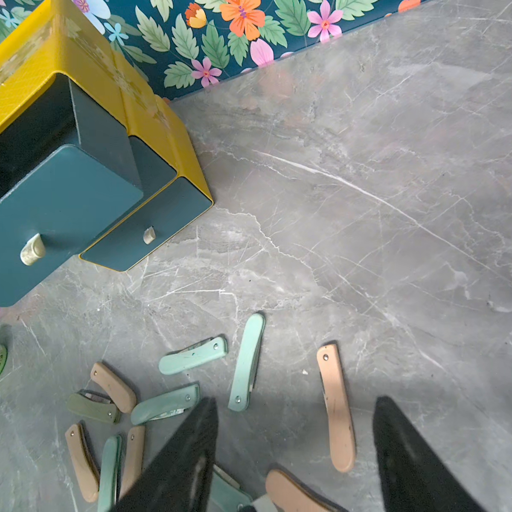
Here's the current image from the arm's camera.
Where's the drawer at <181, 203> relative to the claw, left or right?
Left.
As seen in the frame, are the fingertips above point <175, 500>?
Yes.
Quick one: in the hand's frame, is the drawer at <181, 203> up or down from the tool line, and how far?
Down: 38 mm.
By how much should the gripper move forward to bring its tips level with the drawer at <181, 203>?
Approx. 323 mm.
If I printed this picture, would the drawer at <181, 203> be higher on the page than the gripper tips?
Yes.
